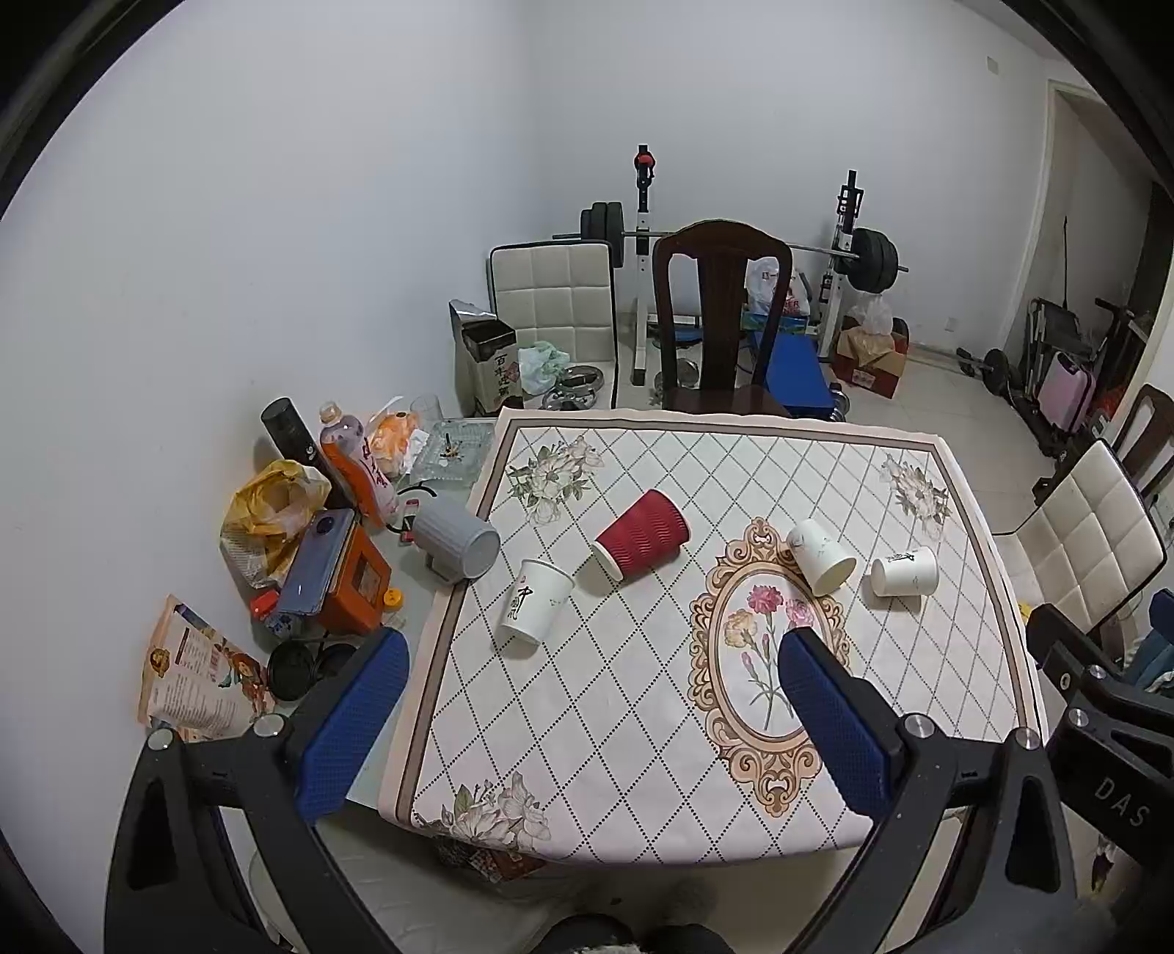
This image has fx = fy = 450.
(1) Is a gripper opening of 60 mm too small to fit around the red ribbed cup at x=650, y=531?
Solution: Yes.
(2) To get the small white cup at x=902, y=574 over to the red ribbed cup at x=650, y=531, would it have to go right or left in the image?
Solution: Left.
